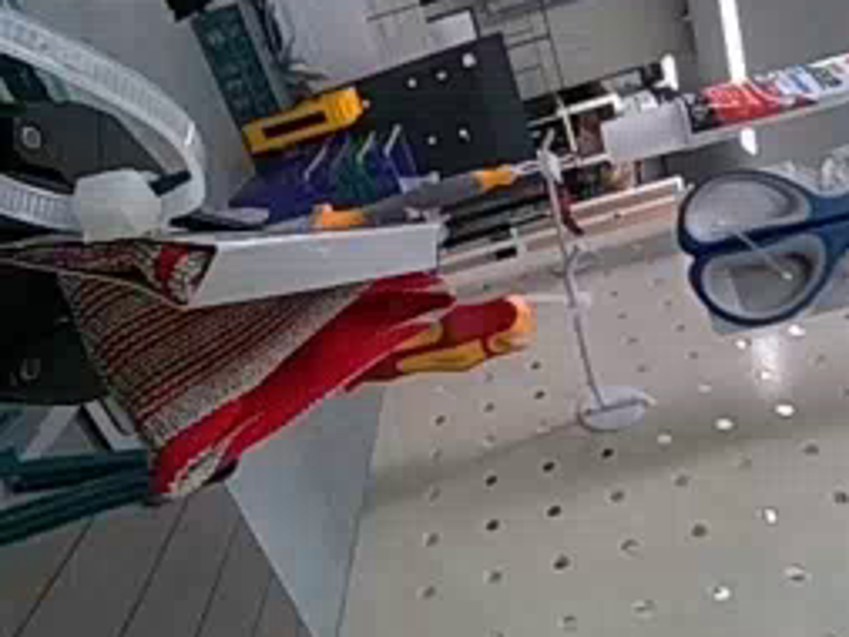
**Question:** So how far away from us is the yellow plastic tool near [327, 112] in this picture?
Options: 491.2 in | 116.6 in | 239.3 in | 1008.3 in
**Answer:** 116.6 in

